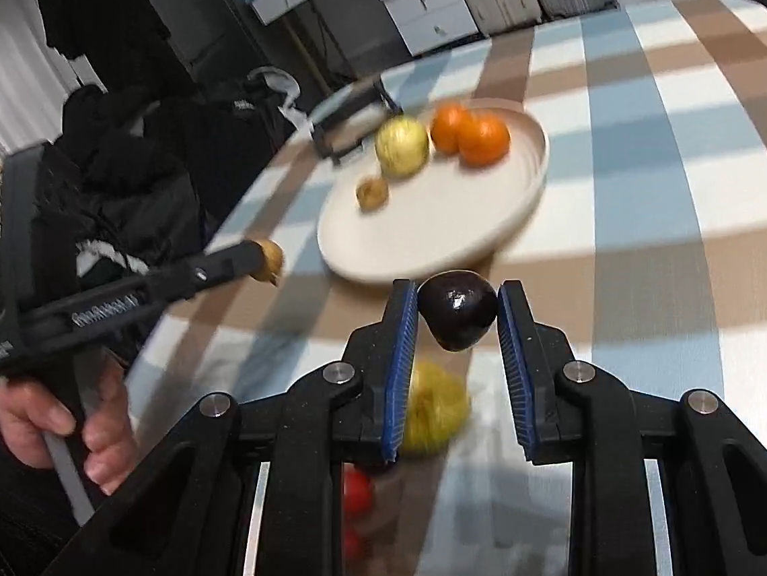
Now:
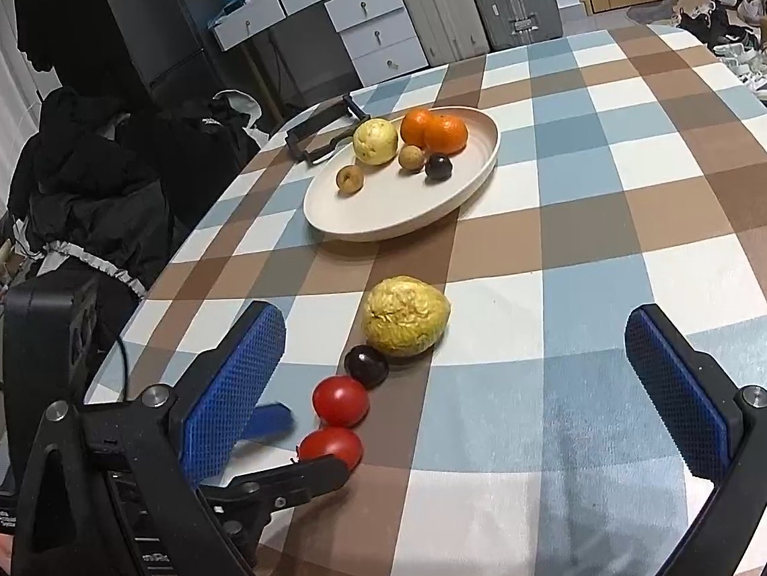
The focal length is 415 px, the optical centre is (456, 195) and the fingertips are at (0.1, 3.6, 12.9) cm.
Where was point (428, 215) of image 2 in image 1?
[456, 258]
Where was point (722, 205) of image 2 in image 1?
out of view
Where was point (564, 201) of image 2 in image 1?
[627, 244]
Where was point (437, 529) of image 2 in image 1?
out of view
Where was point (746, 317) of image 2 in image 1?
out of view
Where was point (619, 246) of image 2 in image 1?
[691, 321]
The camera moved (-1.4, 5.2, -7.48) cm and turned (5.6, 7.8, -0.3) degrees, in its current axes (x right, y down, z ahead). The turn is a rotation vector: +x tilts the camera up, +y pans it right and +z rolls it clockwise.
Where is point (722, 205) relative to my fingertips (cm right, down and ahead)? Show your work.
Same point in image 1: out of view, so can't triangulate
Depth by eye ≈ 26.6 cm
Right of the camera ≈ 20.0 cm
Down from the camera ≈ 0.8 cm
From the fingertips = (right, down, depth) - fingertips = (20.0, 0.8, 26.6) - (0.1, 3.6, 12.9) = (19.9, -2.8, 13.7) cm
Would closing now pinch that exact spot? no
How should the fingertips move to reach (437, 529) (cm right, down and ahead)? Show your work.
Same point in image 1: out of view, so can't triangulate
Depth by eye ≈ 15.9 cm
Right of the camera ≈ -1.0 cm
Down from the camera ≈ 16.9 cm
From the fingertips = (right, down, depth) - fingertips = (-1.0, 16.9, 15.9) - (0.1, 3.6, 12.9) = (-1.1, 13.3, 3.0) cm
Would closing now pinch that exact spot? no
